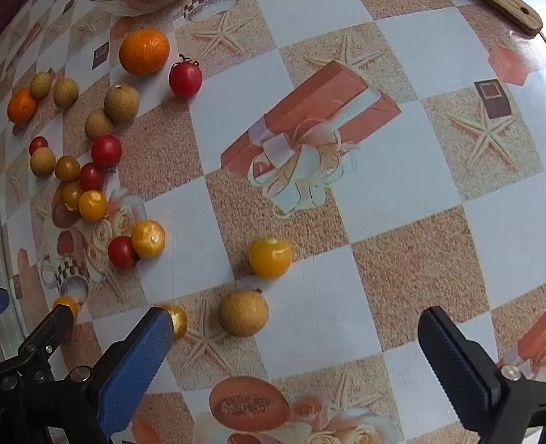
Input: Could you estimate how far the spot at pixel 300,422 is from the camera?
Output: 14.7 centimetres
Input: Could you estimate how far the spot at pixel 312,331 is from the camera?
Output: 15.2 centimetres
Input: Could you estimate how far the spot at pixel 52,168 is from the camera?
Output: 20.5 centimetres
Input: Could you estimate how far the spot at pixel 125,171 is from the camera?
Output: 18.7 centimetres
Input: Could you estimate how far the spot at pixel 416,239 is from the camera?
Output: 14.1 centimetres
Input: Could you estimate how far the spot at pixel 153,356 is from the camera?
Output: 9.3 centimetres
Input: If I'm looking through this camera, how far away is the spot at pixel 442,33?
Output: 13.9 centimetres
